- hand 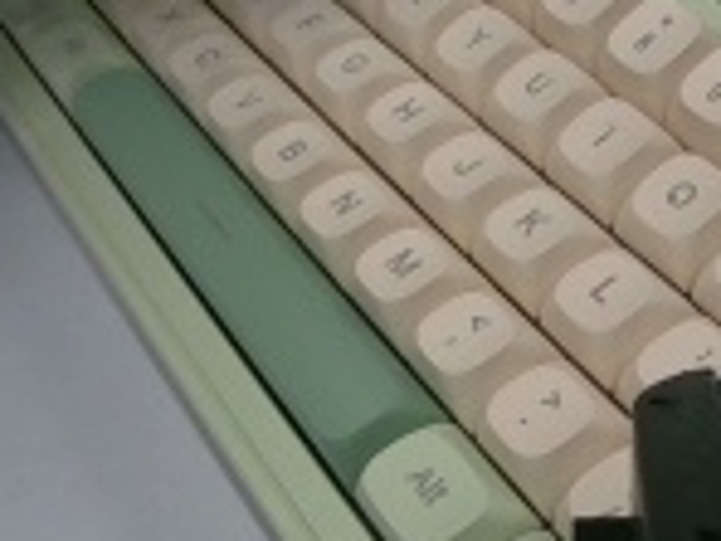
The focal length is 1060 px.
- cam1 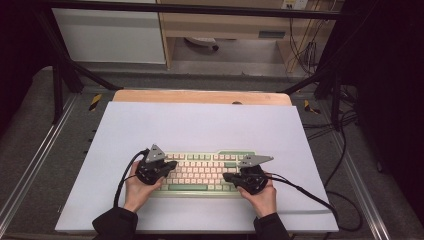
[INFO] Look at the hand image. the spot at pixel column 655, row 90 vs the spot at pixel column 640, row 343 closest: spot at pixel column 640, row 343
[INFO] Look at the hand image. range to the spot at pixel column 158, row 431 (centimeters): 20.8
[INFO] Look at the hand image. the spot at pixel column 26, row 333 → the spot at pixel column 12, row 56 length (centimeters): 6.4
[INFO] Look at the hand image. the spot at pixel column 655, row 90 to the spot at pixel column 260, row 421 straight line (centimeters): 8.2
